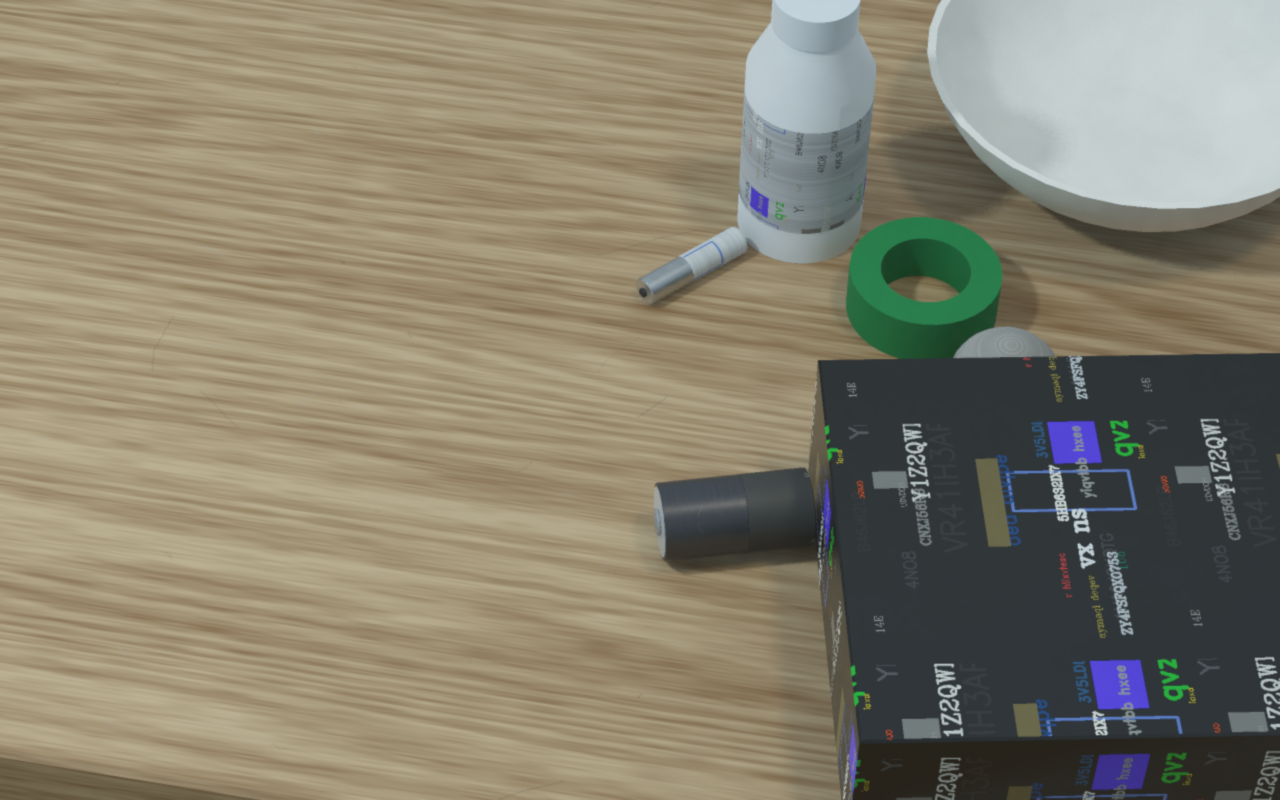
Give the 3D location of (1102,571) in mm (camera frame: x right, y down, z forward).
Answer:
(141, 52, 870)

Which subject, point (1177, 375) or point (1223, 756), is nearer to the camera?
point (1223, 756)

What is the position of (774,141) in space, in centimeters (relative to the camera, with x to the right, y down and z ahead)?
(4.7, -9.1, 99.9)

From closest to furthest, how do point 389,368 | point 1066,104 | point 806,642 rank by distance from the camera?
1. point 806,642
2. point 389,368
3. point 1066,104

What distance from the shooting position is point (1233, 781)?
0.847 metres

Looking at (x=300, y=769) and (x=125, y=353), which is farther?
(x=125, y=353)

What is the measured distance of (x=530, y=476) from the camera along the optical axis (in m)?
0.967

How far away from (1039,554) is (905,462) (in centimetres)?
5.4

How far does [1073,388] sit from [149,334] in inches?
12.83

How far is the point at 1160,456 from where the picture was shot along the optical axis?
2.961 ft

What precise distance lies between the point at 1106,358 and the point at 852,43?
14.4 centimetres

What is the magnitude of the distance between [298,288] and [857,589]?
0.267 m

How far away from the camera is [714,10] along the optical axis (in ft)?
3.722

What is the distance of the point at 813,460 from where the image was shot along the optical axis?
95.0cm

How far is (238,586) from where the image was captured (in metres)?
0.933

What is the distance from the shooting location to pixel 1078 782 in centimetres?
84.5

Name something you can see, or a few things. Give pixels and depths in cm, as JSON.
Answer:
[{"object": "bottle", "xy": [806, 131], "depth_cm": 99.1}]

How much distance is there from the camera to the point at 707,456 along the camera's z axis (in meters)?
0.974
